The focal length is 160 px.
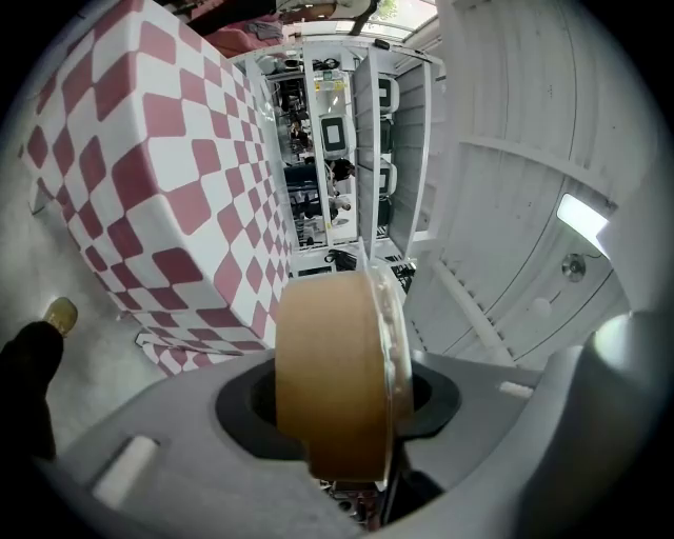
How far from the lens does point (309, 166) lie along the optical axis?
2.790 m

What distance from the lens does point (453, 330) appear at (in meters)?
2.558

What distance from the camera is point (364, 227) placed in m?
1.883

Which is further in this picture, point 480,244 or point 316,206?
point 316,206

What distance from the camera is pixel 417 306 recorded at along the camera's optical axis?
3.845 meters

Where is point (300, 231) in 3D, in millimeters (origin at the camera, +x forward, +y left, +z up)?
(4662, 1082, 1119)

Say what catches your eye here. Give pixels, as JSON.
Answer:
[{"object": "checked cloth", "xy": [138, 180]}, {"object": "container", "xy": [337, 380]}]

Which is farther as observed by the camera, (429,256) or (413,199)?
(429,256)

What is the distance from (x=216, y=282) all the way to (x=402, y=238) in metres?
1.982

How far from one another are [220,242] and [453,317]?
349.2 cm

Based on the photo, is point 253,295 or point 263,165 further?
point 263,165

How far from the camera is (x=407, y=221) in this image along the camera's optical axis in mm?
1714

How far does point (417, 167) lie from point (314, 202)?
3.158m

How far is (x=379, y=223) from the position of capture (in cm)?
170.3

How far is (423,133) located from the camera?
1015 millimetres

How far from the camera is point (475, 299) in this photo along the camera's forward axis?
2.007 metres

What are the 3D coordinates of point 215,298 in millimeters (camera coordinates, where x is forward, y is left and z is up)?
(251, 225, -57)

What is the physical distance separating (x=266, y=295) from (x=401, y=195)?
183.5 centimetres
